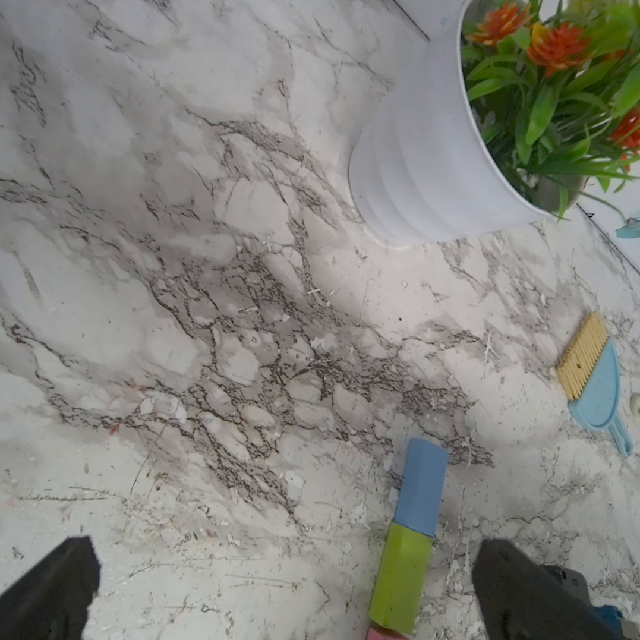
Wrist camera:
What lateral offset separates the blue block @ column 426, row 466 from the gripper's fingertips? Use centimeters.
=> 10.6cm right
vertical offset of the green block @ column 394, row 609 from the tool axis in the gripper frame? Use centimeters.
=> 18.8cm down
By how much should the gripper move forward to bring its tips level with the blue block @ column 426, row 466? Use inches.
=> ~6.3in
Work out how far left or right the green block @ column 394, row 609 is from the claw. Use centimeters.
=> 7.4cm right
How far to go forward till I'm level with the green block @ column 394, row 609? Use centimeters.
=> ~9.6cm
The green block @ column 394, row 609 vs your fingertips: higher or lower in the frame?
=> lower
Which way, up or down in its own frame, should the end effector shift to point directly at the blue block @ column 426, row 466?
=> down
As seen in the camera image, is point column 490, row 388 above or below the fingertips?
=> above
